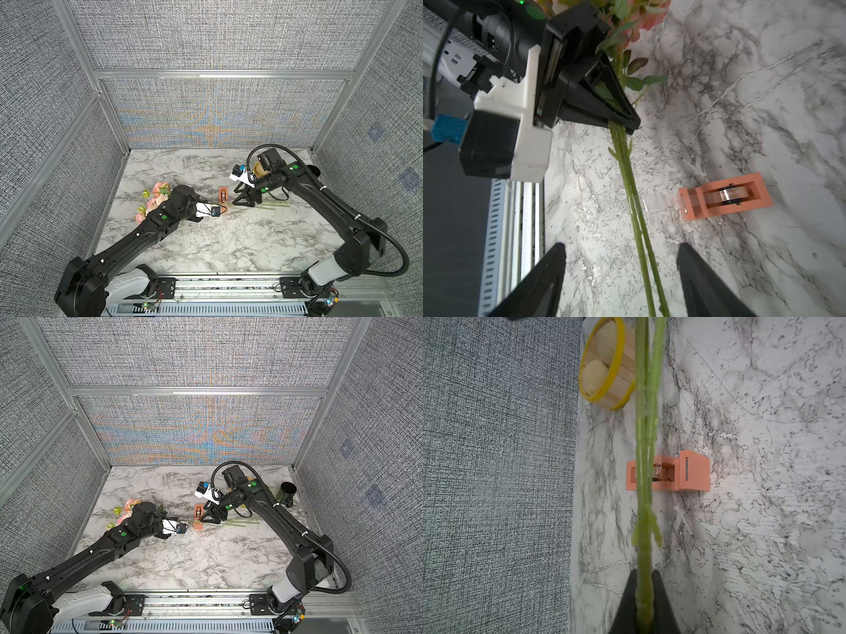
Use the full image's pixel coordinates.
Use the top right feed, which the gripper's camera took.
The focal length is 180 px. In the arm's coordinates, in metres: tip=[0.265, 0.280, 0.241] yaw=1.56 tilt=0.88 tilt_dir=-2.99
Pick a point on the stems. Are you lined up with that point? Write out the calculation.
Stems: pixel (630, 187)
Spot straight below the gripper: (638, 246)
Offset right in the image ≈ -0.006 m
Offset up in the image ≈ 0.048 m
Image right, in the arm's axes = (cos(yaw), sin(yaw)) = (cos(1.56), sin(1.56)) = (0.011, 1.000)
Image up, in the arm's axes = (-sin(yaw), cos(yaw)) = (-1.000, 0.011)
Move = offset right * image right + offset up * image up = -0.006 * (0.011, 1.000) + 0.048 * (-1.000, 0.011) = (-0.048, -0.005) m
New position = tip + move = (0.265, 0.280) + (-0.048, -0.005) = (0.217, 0.275) m
Distance to move = sqrt((-0.048)^2 + (-0.005)^2) = 0.048 m
Lined up (within 0.02 m)? 0.048 >= 0.02, so no
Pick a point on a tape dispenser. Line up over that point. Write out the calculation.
Tape dispenser: pixel (729, 200)
Spot straight below the gripper: (638, 246)
Offset right in the image ≈ 0.118 m
Offset up in the image ≈ 0.052 m
Image right, in the arm's axes = (cos(yaw), sin(yaw)) = (cos(1.56), sin(1.56)) = (0.011, 1.000)
Image up, in the arm's axes = (-sin(yaw), cos(yaw)) = (-1.000, 0.011)
Move = offset right * image right + offset up * image up = 0.118 * (0.011, 1.000) + 0.052 * (-1.000, 0.011) = (-0.051, 0.119) m
New position = tip + move = (0.265, 0.280) + (-0.051, 0.119) = (0.214, 0.399) m
Distance to move = sqrt((-0.051)^2 + 0.119^2) = 0.129 m
Lined up before moving (within 0.02 m)? 0.129 >= 0.02, so no
